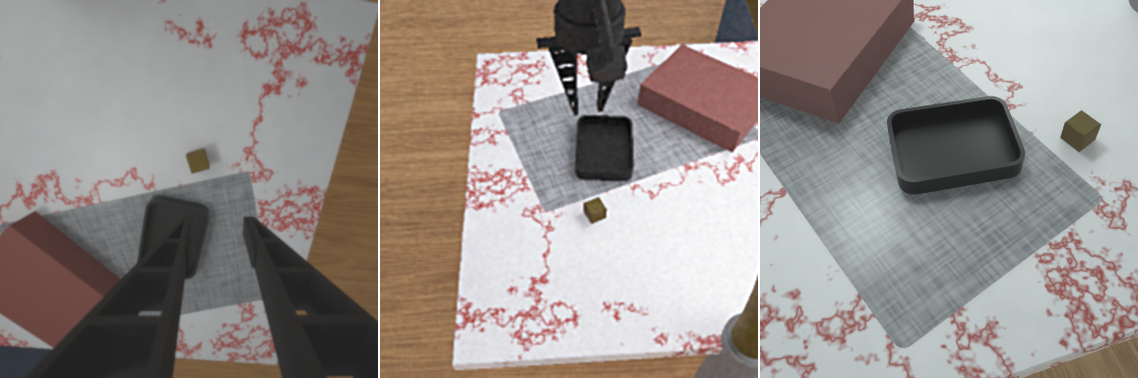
**Question:** Is the tray at (x=167, y=218) more distant from the camera than 100 cm? Reply YES or NO.
**Answer:** NO

**Question:** By how much does the camera's distance to the spot at (x=354, y=179) exceed its distance to the cube at (x=197, y=160)? Round it.
**Answer:** 70 cm

**Question:** Which one is deeper in the image, the spot at (x=133, y=64) or the box at (x=38, y=278)?
**Answer:** the box at (x=38, y=278)

**Question:** I need the actual distance from the box at (x=38, y=278) to the spot at (x=67, y=44), not the on-screen one. Round it.
**Answer:** 40 cm

**Question:** Depth to the spot at (x=67, y=44), please. Round it.
**Answer:** 38 cm

**Question:** When you look at this picture and think about how far things are from the camera, which would you say is nearer, the spot at (x=224, y=209) or the spot at (x=191, y=1)?
**Answer:** the spot at (x=191, y=1)

**Question:** Work out how far the spot at (x=243, y=90) is from the camera's viewpoint. Round it.
**Answer:** 38 cm

